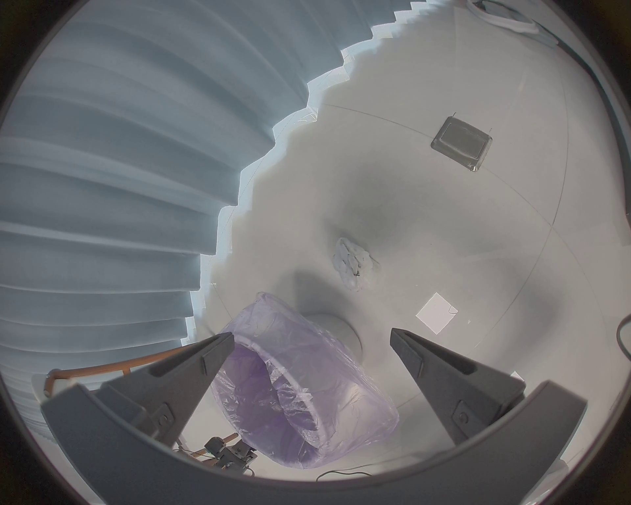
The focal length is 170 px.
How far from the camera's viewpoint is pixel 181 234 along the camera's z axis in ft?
1.54

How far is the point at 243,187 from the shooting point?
0.57 m

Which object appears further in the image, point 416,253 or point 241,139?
point 241,139

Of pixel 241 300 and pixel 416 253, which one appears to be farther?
pixel 241 300

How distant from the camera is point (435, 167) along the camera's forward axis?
0.954 feet

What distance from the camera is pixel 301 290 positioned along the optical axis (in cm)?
43.2

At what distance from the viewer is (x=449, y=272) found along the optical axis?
0.28m

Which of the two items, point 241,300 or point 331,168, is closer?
point 331,168

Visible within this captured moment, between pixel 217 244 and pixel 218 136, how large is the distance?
39.8 cm

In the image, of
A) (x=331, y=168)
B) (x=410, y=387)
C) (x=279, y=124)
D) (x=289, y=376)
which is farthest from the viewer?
(x=279, y=124)

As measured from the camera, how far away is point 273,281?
475 mm

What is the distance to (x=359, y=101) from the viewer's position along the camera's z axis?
37.2 cm

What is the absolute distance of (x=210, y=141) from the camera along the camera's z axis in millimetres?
389

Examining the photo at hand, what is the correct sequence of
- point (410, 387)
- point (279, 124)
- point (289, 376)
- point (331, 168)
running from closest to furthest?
point (289, 376) → point (410, 387) → point (331, 168) → point (279, 124)

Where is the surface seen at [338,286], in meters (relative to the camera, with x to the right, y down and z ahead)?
(0.054, 0.076, 0.386)

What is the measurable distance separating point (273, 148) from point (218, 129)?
19.7cm

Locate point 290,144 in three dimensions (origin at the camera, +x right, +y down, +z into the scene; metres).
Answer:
(-0.078, -0.338, 0.477)

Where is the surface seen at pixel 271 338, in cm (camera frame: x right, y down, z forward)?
(-4.9, 9.6, 17.8)

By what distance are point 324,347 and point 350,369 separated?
0.04 meters

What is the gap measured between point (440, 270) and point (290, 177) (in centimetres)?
44.3

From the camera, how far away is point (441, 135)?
10.91 inches

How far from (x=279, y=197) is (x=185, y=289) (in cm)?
53.0

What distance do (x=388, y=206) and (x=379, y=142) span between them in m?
0.17
